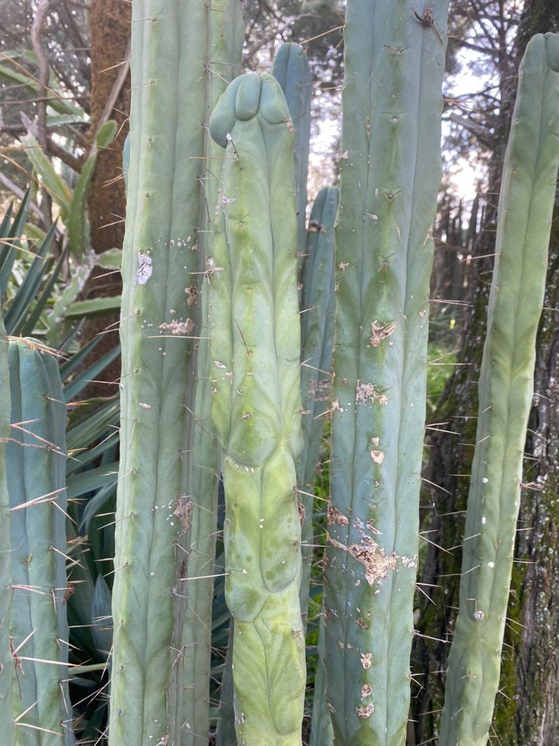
<question>What is the depth value of the point at <137, 438>? No need to be exact.</question>
<answer>around 34 in</answer>
<question>What depth would a depth sensor at the camera report for the point at <28, 600>? No need to be exact.</question>
<answer>around 35 in</answer>
<question>In the actual world, the point at <28, 600> is how far from the columnar cactus at <201, 439>? No need to be exact.</question>
<answer>around 9 in</answer>
<question>the depth at the columnar cactus at <201, 439>? No need to be exact.</question>
<answer>around 37 in</answer>
<question>Where along the depth axis is the point at <248, 229>, counting from the camera? No need to be exact.</question>
<answer>around 31 in</answer>
<question>Need depth of the point at <392, 229> from the camera. No need to be exact.</question>
<answer>around 33 in</answer>
